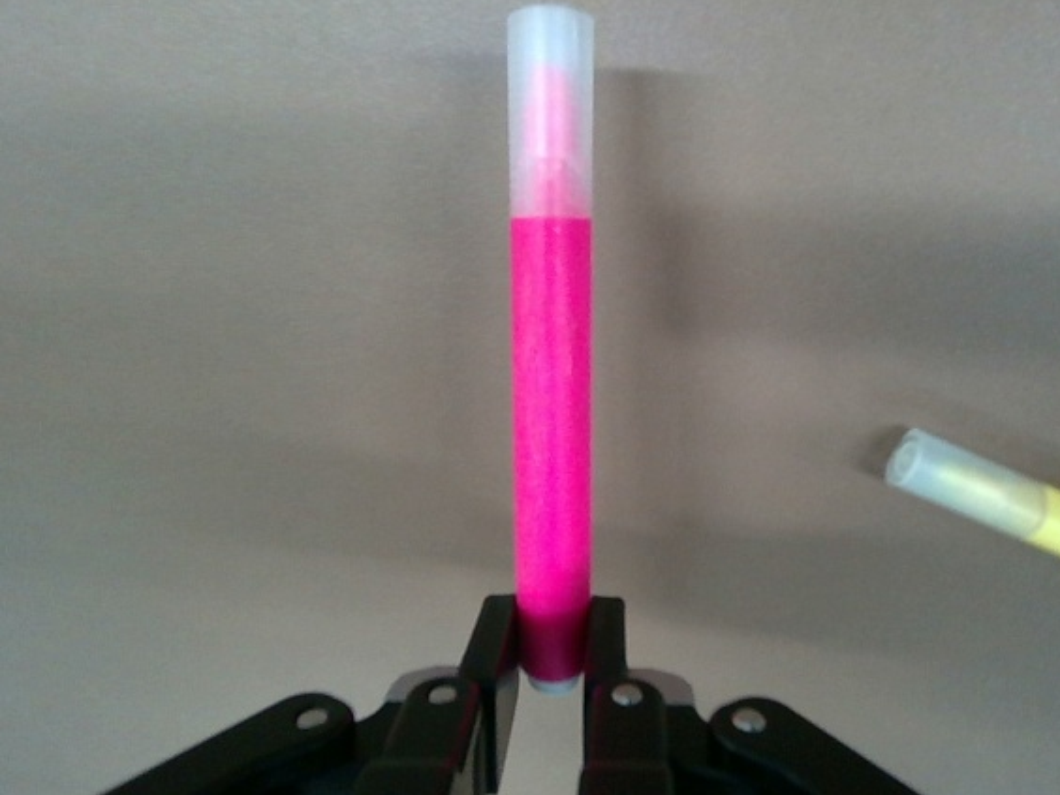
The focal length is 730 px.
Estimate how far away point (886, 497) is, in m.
0.189
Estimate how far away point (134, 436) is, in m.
0.208
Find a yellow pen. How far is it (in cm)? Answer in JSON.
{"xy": [1051, 523], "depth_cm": 17.3}
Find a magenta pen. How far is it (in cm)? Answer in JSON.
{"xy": [553, 339], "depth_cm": 13.1}
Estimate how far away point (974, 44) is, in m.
0.151
